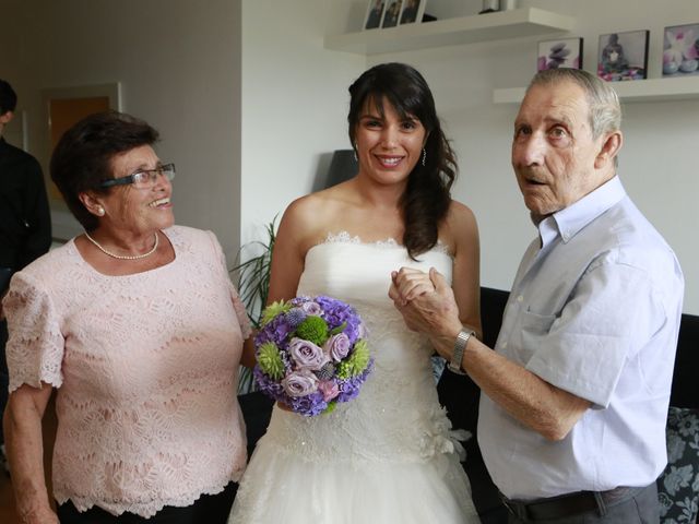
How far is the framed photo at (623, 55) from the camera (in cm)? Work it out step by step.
Edge pixels: (597, 54), (648, 54)
Actual size ≈ 22.5 cm
Size in the image = 648 − 597 = 51 px
Focal length ≈ 790 px
Depth = focal length × actual size / size in the image = 790 × 22.5 / 51 = 348.5 cm
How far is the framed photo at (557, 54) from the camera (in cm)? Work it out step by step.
Edge pixels: (537, 55), (582, 52)
Actual size ≈ 21.8 cm
Size in the image = √((582 − 537)² + (55 − 52)²) = 45 px
Depth = focal length × actual size / size in the image = 790 × 21.8 / 45 = 382.7 cm
